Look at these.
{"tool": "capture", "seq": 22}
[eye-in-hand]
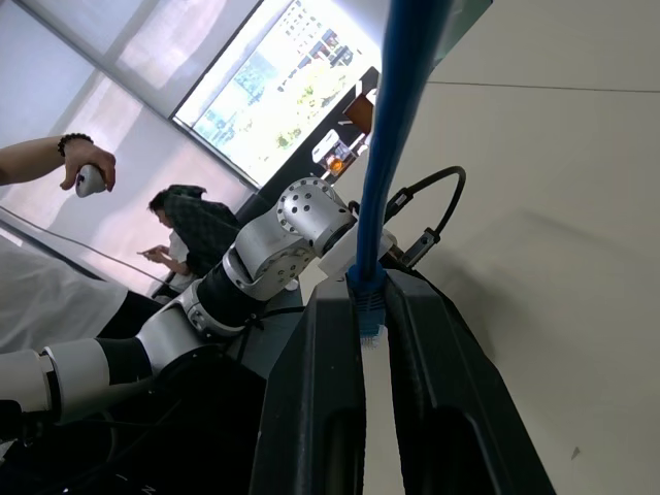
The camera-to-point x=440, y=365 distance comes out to 63 mm.
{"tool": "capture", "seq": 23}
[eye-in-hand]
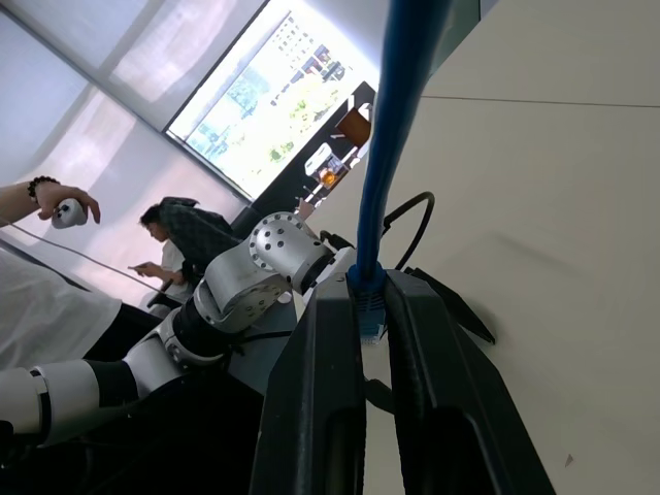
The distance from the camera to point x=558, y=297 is 265 mm.
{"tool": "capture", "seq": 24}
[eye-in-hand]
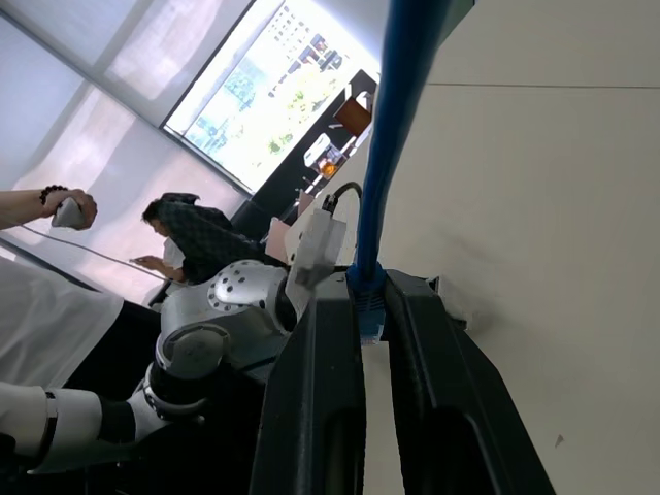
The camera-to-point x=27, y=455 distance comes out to 321 mm.
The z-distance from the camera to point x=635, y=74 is 308 mm.
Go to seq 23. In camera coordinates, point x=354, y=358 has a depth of 64 mm.
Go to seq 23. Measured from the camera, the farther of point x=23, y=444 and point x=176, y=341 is point x=176, y=341.
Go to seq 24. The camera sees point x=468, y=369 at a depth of 64 mm.
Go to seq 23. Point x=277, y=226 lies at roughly 343 mm from the camera.
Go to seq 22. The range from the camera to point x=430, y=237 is 301 mm.
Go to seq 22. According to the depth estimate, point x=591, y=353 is 223 mm from the camera.
